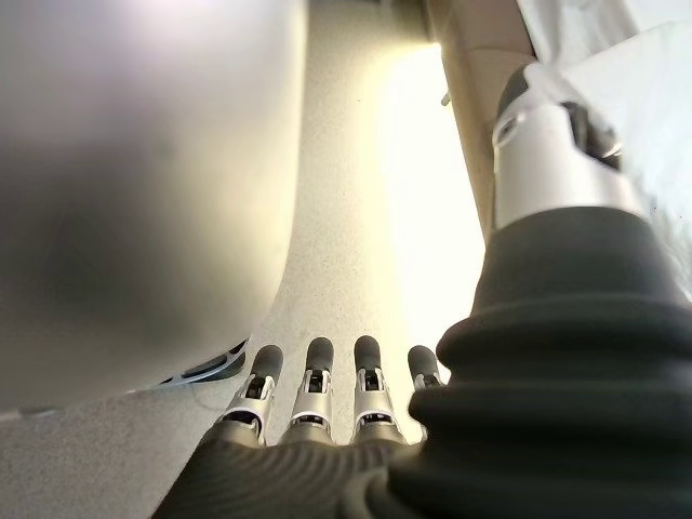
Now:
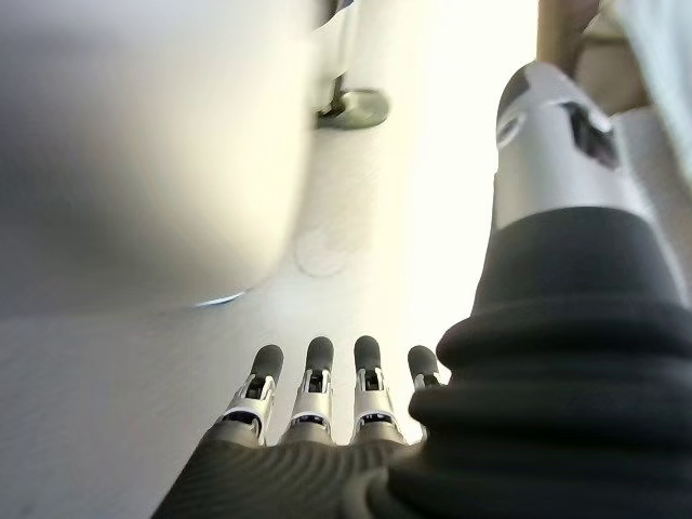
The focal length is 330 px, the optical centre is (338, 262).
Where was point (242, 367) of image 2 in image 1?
hidden
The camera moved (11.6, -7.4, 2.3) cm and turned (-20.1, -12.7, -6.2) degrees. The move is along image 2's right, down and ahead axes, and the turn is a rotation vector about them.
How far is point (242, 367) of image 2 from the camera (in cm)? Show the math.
In image 1: hidden, so can't triangulate
Depth ≈ 51.9 cm
